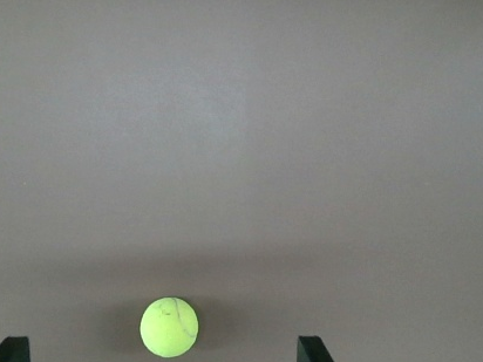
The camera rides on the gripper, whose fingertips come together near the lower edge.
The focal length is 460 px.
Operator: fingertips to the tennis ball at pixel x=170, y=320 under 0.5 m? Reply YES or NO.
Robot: YES
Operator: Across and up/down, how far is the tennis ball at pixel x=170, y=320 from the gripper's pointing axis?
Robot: 0.016 m left, 0.129 m down
